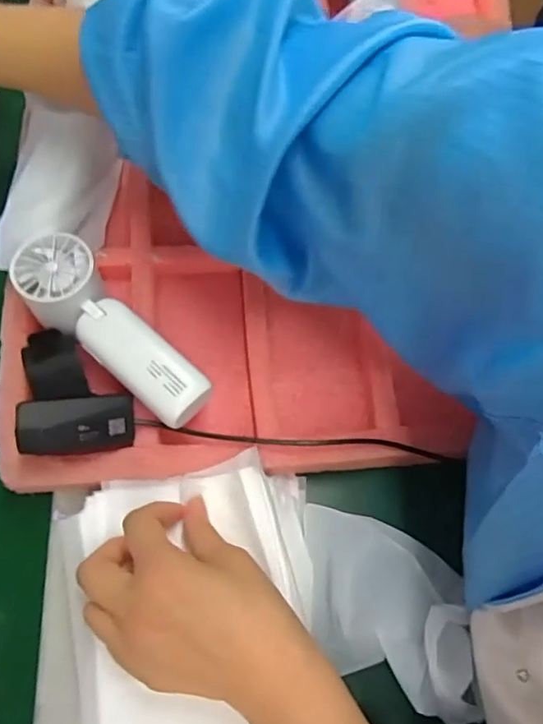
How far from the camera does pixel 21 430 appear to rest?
0.314 metres

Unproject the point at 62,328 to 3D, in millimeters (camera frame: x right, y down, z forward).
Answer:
(-145, -19, 376)

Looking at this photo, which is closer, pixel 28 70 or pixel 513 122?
pixel 513 122

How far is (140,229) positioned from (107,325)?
0.096 meters

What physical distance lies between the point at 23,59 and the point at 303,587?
1.270 ft

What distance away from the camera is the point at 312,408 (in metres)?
0.395

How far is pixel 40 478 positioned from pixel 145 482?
0.067 metres

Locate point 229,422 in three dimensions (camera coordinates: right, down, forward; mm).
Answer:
(-31, 47, 381)

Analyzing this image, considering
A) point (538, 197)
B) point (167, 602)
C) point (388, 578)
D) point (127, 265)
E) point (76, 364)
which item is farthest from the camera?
point (127, 265)

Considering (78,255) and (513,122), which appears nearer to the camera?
(513,122)

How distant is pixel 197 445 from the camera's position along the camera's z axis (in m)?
0.358

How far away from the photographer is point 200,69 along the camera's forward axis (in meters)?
0.311

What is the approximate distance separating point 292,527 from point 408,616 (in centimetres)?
8.8

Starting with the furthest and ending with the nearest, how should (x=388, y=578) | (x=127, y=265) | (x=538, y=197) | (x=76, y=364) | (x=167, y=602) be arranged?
1. (x=127, y=265)
2. (x=76, y=364)
3. (x=388, y=578)
4. (x=167, y=602)
5. (x=538, y=197)

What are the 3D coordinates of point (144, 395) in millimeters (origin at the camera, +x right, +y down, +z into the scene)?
(-83, 25, 348)

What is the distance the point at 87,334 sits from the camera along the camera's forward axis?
1.179 feet

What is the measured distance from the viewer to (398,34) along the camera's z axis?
27.9 cm

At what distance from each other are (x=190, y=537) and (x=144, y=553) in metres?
0.041

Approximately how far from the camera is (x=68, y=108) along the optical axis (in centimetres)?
40.2

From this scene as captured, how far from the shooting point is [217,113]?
1.053ft

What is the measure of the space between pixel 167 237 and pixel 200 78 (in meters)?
0.133

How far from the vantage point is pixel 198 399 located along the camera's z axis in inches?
13.73

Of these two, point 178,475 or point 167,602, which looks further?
point 178,475
